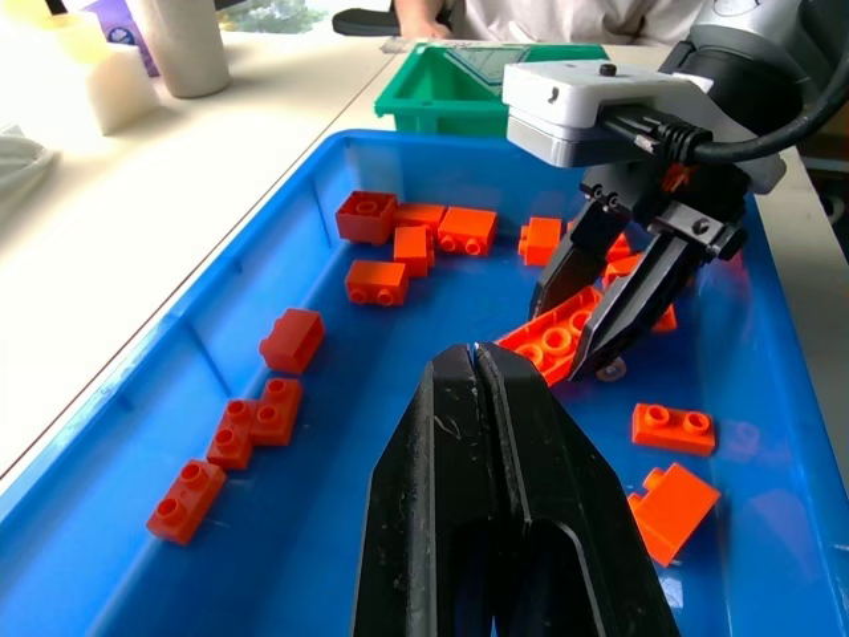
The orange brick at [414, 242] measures 0.9 inches across.
